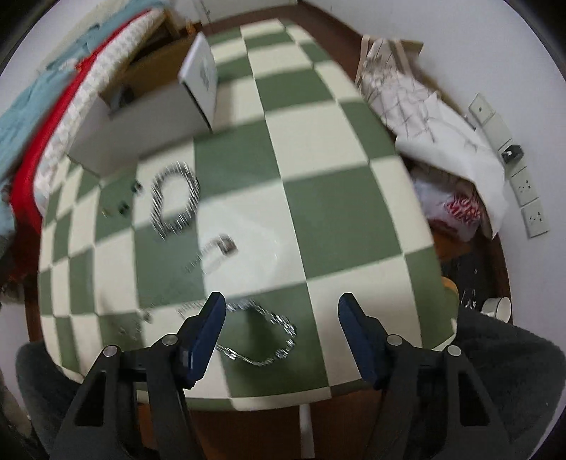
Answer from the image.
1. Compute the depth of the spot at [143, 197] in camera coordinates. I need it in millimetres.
188 millimetres
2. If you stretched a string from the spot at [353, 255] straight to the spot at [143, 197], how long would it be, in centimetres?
20.3 centimetres
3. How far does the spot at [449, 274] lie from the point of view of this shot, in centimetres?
51.0 centimetres
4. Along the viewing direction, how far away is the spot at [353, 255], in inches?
5.9 inches
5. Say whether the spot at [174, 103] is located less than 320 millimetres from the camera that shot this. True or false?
True
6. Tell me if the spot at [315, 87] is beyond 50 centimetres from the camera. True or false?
False
